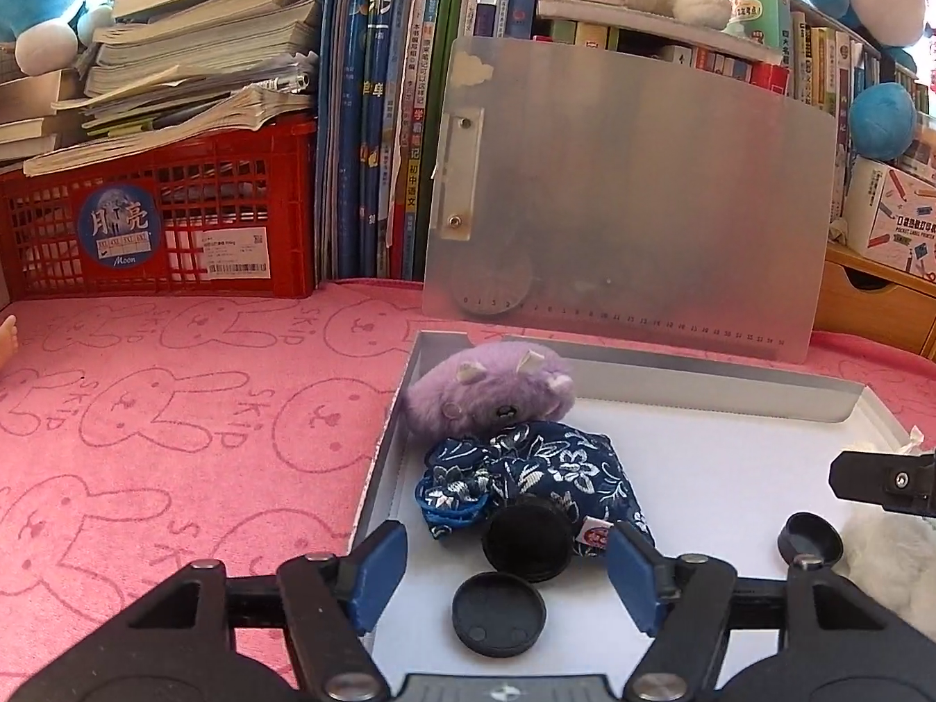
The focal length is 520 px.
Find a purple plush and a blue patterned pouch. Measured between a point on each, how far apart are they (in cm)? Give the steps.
Purple plush: pixel (491, 387), depth ≈ 21.1 cm
Blue patterned pouch: pixel (544, 459), depth ≈ 20.0 cm
Gap in the image plane ≈ 3.5 cm
Depth gap = 21.1 - 20.0 = 1.1 cm
Straight-line distance = sqrt(gap in the image plane^2 + depth gap^2) = sqrt(3.5^2 + 1.1^2) = 3.7 cm
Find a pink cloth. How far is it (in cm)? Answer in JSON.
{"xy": [147, 437], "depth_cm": 22.8}
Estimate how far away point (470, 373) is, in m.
0.210
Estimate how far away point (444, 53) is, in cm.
31.6
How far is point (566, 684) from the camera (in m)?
0.061
